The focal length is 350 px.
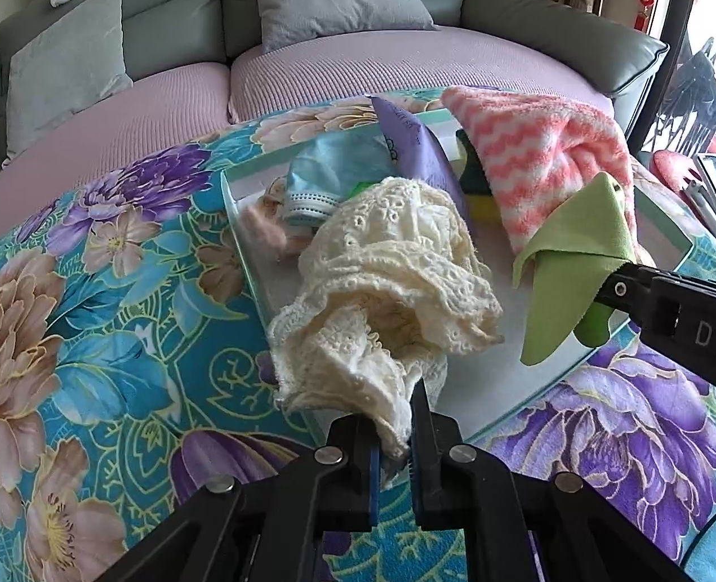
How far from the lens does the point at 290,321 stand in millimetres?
100

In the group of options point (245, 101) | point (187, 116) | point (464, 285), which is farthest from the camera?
point (245, 101)

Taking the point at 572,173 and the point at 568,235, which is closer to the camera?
the point at 568,235

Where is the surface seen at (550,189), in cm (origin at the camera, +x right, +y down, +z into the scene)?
(11.0, -6.0, 17.2)

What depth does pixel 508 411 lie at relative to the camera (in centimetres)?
15.1

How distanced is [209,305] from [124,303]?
0.234 feet

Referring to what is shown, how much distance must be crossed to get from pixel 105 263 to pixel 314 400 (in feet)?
0.786

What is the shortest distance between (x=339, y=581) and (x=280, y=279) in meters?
0.158

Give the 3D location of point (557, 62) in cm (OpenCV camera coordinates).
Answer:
(44.2, -53.4, 56.9)

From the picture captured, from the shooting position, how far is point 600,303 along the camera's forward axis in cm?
11.6

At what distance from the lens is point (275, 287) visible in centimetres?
19.1

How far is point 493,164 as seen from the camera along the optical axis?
18.1 centimetres

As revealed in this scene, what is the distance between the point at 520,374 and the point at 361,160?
0.150 metres

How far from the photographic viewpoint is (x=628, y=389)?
0.149m

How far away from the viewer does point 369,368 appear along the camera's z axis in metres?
0.095

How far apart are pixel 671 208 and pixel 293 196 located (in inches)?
12.91

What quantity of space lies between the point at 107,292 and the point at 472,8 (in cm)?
117.0

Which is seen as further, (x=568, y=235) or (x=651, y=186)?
(x=651, y=186)

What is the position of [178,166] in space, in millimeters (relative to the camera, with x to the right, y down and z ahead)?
(-182, -124, 298)

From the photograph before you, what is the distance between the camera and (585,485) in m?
0.056

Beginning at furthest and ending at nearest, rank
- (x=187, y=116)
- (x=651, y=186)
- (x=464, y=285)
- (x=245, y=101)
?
(x=245, y=101), (x=187, y=116), (x=651, y=186), (x=464, y=285)

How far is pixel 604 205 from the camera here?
0.391 feet

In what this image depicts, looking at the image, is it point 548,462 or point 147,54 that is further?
point 147,54
